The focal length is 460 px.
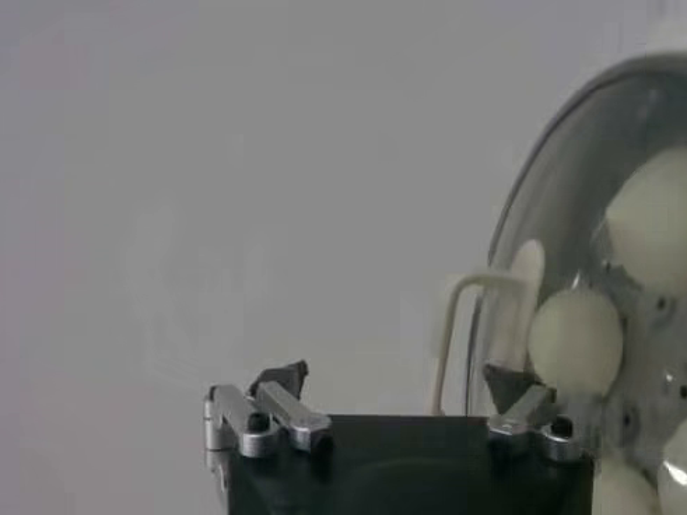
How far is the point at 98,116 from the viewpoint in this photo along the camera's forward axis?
1.779 feet

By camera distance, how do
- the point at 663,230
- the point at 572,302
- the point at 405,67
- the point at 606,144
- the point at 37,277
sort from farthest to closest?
the point at 37,277 → the point at 405,67 → the point at 572,302 → the point at 606,144 → the point at 663,230

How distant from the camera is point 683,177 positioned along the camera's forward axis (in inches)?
8.65

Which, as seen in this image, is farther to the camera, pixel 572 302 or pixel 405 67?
pixel 405 67

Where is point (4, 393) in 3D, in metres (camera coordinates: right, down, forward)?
(-0.411, 0.167, 0.591)

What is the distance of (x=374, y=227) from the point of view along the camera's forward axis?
55.2cm

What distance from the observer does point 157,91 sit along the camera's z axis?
536 mm

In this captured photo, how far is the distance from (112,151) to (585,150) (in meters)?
0.499

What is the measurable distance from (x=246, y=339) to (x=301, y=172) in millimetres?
213

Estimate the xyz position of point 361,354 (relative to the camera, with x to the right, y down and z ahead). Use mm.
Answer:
(24, 121, 576)

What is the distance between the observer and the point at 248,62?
1.733ft

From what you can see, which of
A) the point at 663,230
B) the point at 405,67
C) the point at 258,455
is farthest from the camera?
the point at 405,67

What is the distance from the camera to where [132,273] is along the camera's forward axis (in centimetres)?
56.7

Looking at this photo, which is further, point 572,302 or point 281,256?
point 281,256

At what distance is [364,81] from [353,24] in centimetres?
6.3

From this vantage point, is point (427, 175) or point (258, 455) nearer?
point (258, 455)

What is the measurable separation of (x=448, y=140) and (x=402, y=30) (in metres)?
0.134

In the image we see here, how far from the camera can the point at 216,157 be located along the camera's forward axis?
545 millimetres

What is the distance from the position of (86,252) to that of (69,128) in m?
0.143

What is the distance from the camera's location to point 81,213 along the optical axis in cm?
55.8

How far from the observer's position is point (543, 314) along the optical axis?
303 mm

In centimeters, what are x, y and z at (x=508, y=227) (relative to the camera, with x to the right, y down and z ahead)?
(11.9, -2.1, 32.1)

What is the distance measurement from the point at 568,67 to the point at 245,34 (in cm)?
37.2
